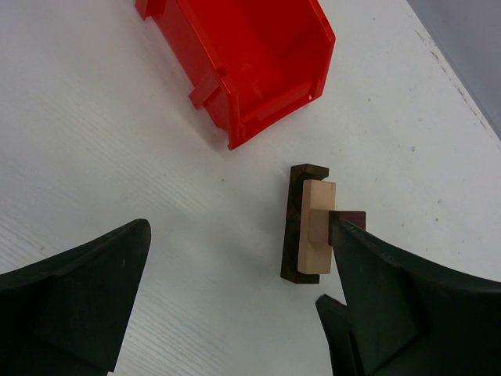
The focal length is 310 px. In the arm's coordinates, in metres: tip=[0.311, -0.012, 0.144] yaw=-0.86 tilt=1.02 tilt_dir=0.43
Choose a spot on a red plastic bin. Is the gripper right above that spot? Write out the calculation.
Red plastic bin: at (254, 56)
Going straight down, the gripper lands at: (178, 234)
Gap right in the image ~ 0.072 m
Gap up in the image ~ 0.188 m
Image right, in the arm's axes = (cos(yaw), sin(yaw)) = (cos(-0.86), sin(-0.86)) = (0.652, -0.758)
Image up, in the arm's axes = (-sin(yaw), cos(yaw)) = (0.758, 0.652)
Move = gap right * image right + gap up * image up = 0.072 * (0.652, -0.758) + 0.188 * (0.758, 0.652) = (0.189, 0.068) m
Goal = tip + move = (0.311, -0.012) + (0.189, 0.068) = (0.500, 0.056) m
Length of the move = sqrt(0.189**2 + 0.068**2) = 0.201 m
Lined up (within 0.02 m)? 0.201 >= 0.02, so no
